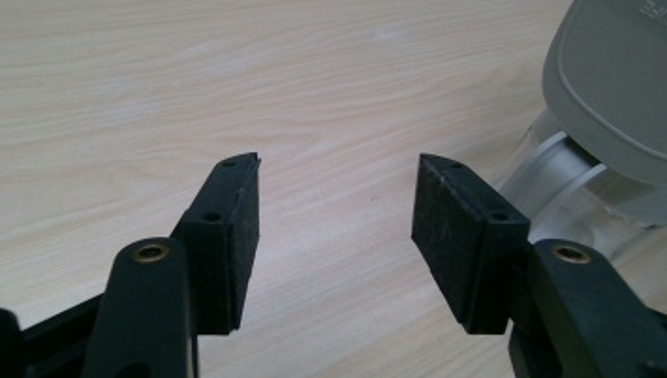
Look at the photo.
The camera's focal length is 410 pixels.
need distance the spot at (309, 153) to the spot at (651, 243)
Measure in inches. 9.1 in
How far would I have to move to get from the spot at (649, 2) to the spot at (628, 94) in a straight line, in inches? 1.2 in
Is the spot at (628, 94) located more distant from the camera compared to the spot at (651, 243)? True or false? False
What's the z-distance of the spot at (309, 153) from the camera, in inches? 10.4 in
